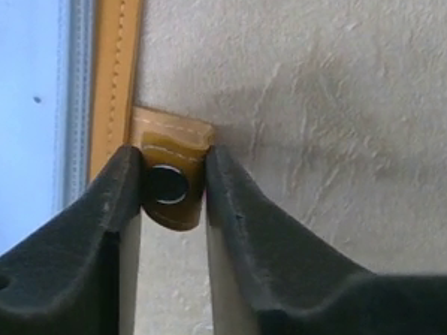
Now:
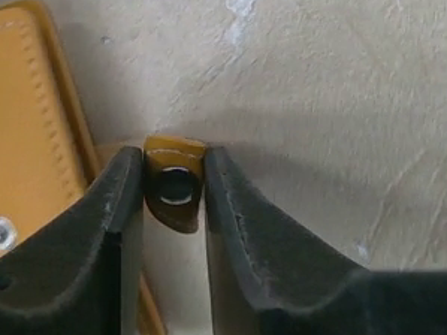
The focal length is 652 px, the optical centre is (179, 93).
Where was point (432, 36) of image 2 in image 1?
out of view
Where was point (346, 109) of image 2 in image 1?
[201, 39]
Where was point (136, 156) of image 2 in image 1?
on the gripper
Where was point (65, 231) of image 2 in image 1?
on the gripper
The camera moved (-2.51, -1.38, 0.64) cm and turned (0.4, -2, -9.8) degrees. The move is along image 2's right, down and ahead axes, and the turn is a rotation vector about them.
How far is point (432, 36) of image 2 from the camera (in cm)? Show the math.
Same point in image 1: out of view, so can't triangulate
Depth by eye ≈ 13.6 cm
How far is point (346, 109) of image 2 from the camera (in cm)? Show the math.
Same point in image 1: (201, 39)
Lens distortion: small
Without the rotation = (201, 39) rotated by (-0.4, 2, 9.8) degrees = (232, 50)
Shift in x = 232 - 346 = -114 px
Pixels from centre = 232 - 179 = 53 px
Depth = (focal length × move right - pixels from centre × move ahead) / shift = (652 × (-2.51) - 53 × 0.64) / (-114) = (-1636.52 - 33.92) / (-114) = -1670.44 / (-114) = 14.7 cm
